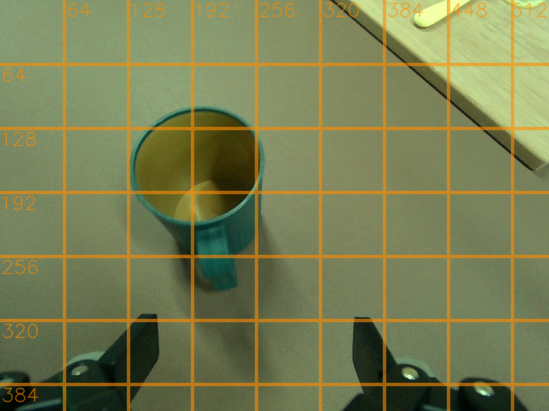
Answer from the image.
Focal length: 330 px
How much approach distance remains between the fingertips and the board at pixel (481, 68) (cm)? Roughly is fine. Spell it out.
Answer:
Twenty-one centimetres
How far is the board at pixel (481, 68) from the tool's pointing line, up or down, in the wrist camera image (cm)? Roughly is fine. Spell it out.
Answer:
Up: twenty centimetres
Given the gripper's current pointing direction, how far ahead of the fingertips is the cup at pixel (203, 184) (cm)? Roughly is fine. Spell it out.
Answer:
Fourteen centimetres
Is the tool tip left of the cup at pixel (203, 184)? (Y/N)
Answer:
N
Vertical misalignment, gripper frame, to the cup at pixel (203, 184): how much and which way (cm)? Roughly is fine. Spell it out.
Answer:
Up: seven centimetres
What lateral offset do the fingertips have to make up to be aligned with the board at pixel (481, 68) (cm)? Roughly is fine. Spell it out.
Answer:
Right: twenty-three centimetres
